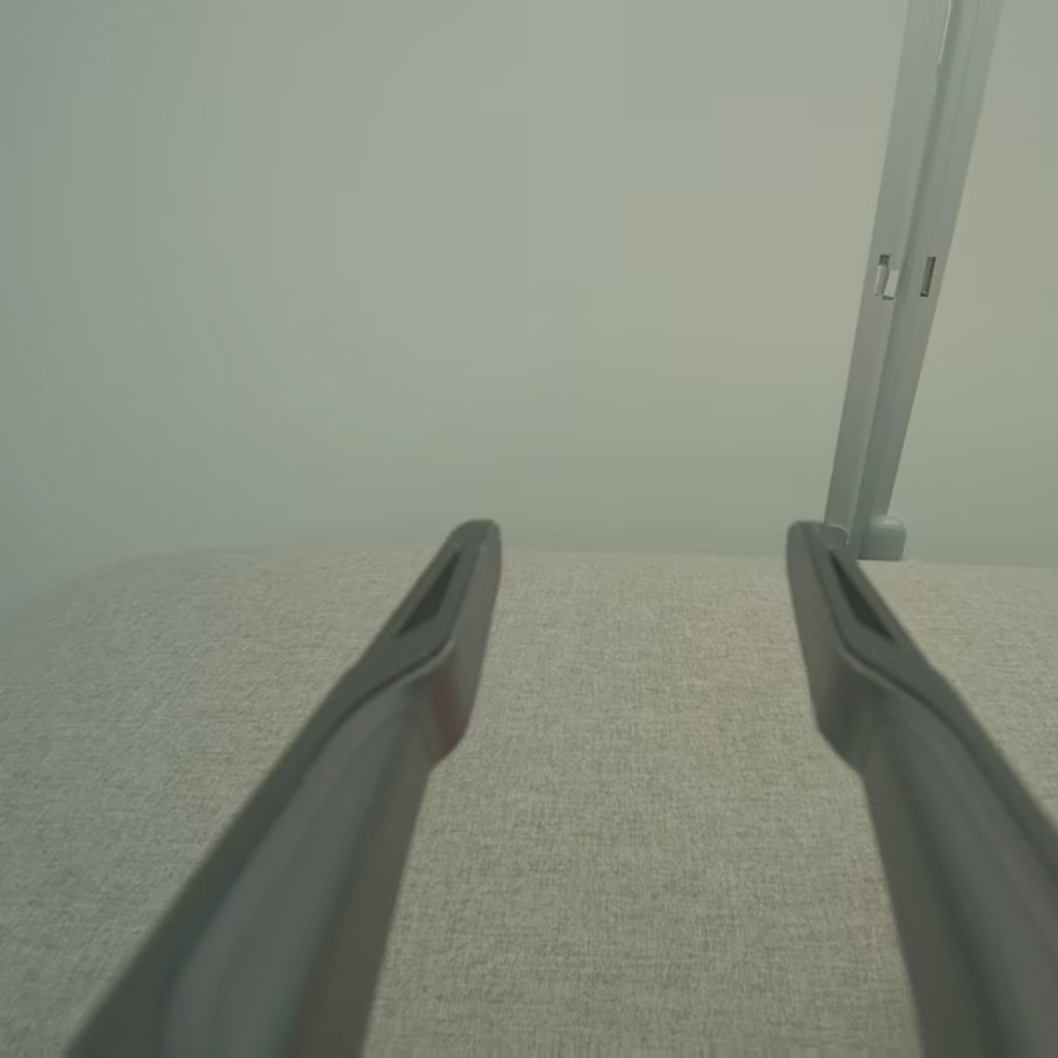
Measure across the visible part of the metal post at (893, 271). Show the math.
Actual span ≈ 7.0 cm
Opposite edges: (866, 267), (941, 280)
Span in pixels = sqrt((941 - 866)^2 + (280 - 267)^2) = 76 px
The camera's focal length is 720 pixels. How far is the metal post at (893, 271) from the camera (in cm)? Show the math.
Depth = focal length * actual span / span in pixels = 720 * 7.0 / 76 = 66.3 cm
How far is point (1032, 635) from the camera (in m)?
0.35
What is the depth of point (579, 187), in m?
0.59
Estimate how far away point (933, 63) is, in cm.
55.3
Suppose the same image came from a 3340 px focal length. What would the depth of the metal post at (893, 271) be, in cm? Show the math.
Depth = focal length * actual span / span in pixels = 3340 * 7.0 / 76 = 307.6 cm
